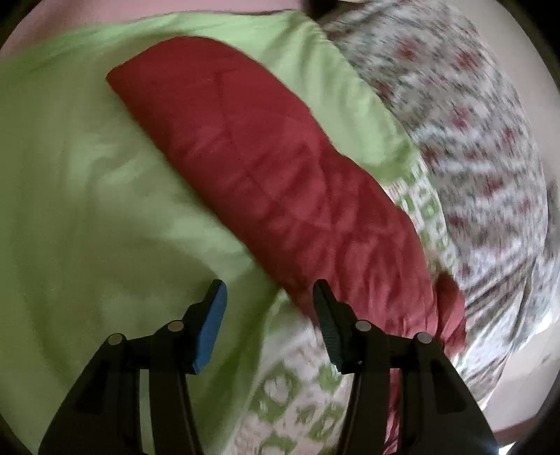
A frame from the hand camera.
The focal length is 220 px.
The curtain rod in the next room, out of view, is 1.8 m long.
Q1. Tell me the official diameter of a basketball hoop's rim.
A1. 18 inches (about 46 cm)

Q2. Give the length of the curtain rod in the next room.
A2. The curtain rod is 1.8 m long.

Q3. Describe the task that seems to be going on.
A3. The gripper seems to be handling or arranging pieces of fabric.

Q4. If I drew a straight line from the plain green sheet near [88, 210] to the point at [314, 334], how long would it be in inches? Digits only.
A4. 5.3

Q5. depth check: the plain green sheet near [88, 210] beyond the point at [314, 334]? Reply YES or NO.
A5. NO

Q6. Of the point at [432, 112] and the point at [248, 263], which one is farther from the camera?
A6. point at [432, 112]

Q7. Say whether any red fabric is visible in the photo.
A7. Yes, it is.

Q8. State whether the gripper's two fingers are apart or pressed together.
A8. The gripper's two fingers are apart.

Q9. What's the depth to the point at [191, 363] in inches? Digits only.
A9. 2.3

